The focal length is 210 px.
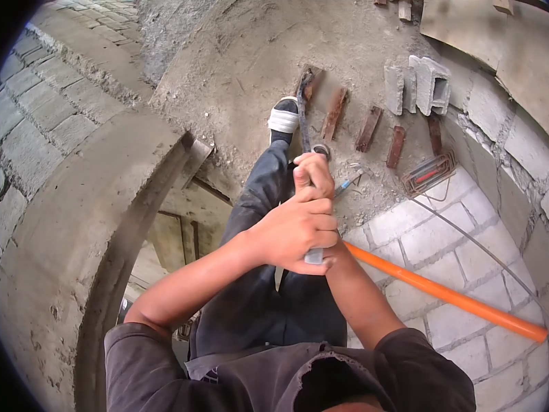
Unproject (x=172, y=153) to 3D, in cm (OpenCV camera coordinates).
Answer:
(-41.9, -21.1, 77.2)

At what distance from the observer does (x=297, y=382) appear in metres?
0.13

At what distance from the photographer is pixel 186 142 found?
2.921 feet

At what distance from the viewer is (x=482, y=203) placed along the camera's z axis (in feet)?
2.13

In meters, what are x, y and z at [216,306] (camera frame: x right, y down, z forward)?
(-0.128, 0.212, 0.403)

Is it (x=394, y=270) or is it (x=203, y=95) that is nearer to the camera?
(x=203, y=95)

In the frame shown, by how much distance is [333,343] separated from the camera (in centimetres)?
42.2

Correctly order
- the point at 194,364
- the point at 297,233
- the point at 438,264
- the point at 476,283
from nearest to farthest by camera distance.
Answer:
the point at 297,233
the point at 194,364
the point at 476,283
the point at 438,264

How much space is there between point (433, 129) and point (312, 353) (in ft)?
3.29

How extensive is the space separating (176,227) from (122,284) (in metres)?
0.88

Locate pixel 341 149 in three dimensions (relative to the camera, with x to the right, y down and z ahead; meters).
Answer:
(0.303, -0.261, 0.908)

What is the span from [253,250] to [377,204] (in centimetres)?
105.9

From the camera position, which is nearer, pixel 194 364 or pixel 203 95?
pixel 194 364

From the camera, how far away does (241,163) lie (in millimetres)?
990

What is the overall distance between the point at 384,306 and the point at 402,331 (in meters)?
0.07

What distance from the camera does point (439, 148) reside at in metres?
0.78

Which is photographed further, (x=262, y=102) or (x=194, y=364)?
(x=262, y=102)

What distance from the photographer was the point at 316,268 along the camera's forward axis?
0.890ft

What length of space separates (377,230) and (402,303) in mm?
469

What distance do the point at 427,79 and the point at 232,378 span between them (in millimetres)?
894

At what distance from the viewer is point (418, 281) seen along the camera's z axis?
78.6 centimetres

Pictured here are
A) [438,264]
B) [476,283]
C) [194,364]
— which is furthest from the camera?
[438,264]

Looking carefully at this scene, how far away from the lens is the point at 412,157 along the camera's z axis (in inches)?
35.39
